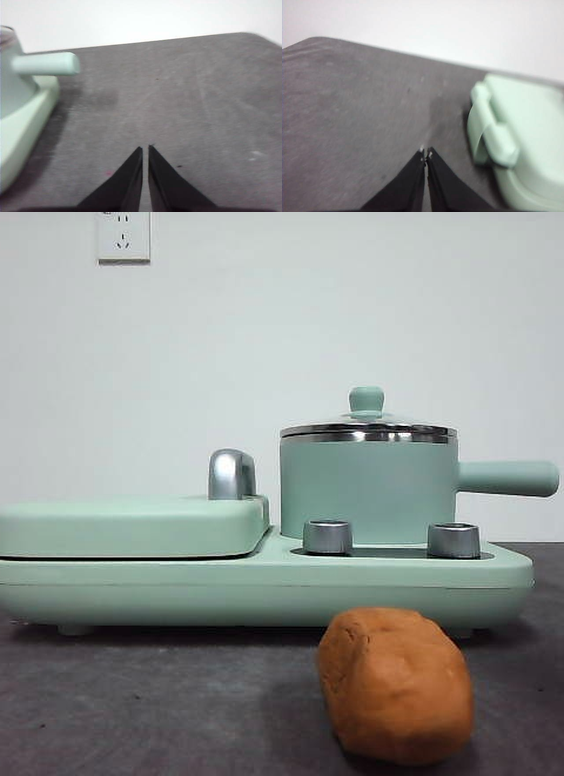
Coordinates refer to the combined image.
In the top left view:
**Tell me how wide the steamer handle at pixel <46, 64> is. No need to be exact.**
1 inch

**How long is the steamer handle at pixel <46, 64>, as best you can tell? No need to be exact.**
3 inches

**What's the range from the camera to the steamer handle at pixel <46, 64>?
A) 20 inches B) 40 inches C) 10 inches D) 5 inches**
C

